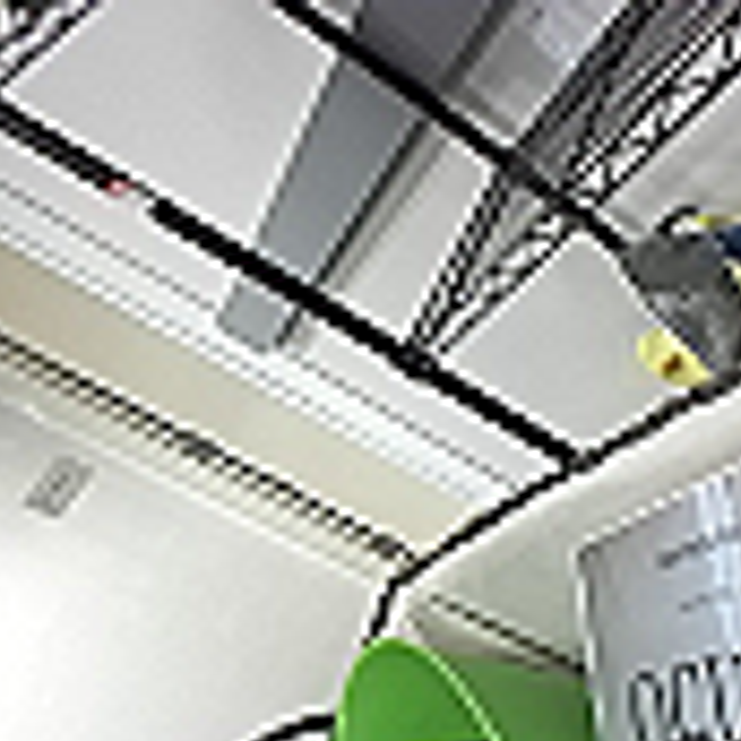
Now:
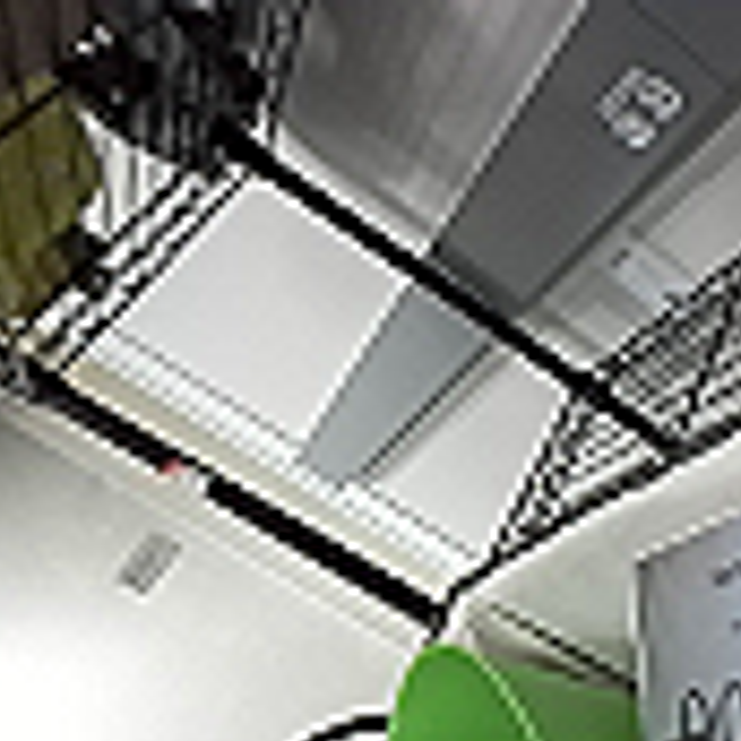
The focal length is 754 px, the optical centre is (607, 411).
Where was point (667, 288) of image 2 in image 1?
[582, 44]
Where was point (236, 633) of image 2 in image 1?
[160, 555]
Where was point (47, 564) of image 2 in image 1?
out of view
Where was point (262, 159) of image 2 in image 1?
out of view
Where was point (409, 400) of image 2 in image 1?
[334, 222]
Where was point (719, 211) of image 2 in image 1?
out of view
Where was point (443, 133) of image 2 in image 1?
out of view
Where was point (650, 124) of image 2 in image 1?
out of view
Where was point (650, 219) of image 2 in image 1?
out of view
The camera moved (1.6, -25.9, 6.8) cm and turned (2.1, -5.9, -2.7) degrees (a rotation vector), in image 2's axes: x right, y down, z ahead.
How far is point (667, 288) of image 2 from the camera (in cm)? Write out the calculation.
Match in image 1: (582, 44)
Lens distortion: small
With the camera's turn undone = (582, 44) rotated by (-2.1, 5.9, 2.7) degrees = (676, 78)
Shift in y = 78 − 288 = -210 px
Pixels from centre = 78 − 411 = -333 px
Depth = (focal length × move down − pixels from centre × move ahead) / shift = (754 × (-25.9) − (-333) × 6.8) / (-210) = (-19528.6 − (-2264.4)) / (-210) = -17264.2 / (-210) = 82.2 cm
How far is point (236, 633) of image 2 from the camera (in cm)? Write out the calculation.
Match in image 1: (160, 555)
Lens distortion: small
With the camera's turn undone = (160, 555) rotated by (-2.1, 5.9, 2.7) degrees = (250, 557)
Shift in y = 557 − 633 = -76 px
Pixels from centre = 557 − 411 = 146 px
Depth = (focal length × move down − pixels from centre × move ahead) / shift = (754 × (-25.9) − 146 × 6.8) / (-76) = (-19528.6 − 992.8) / (-76) = -20521.4 / (-76) = 270.0 cm
